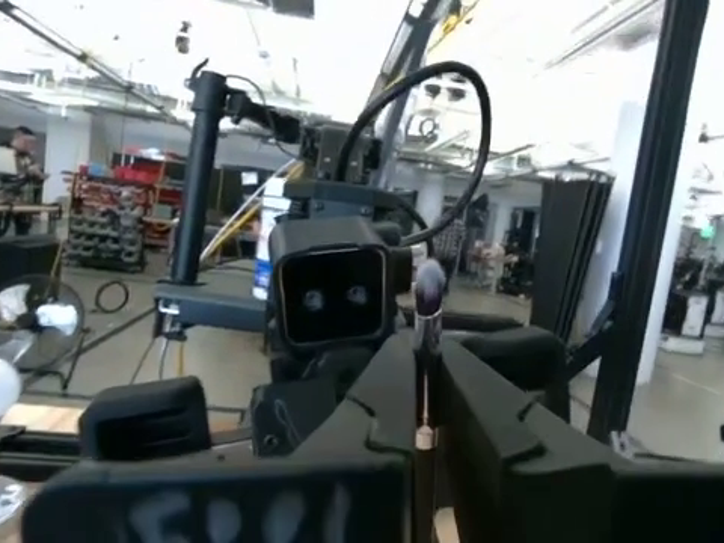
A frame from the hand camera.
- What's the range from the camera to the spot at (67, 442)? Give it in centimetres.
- About 55.2 centimetres from the camera.
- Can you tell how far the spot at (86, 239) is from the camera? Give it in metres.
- Its depth is about 4.721 metres.
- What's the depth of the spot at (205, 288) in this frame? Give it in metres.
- I'd say 0.880 metres.
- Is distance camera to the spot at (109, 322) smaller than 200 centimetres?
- no
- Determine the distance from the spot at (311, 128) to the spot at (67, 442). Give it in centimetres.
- Roughly 43.6 centimetres in a straight line.
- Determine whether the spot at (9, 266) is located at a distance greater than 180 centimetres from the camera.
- yes
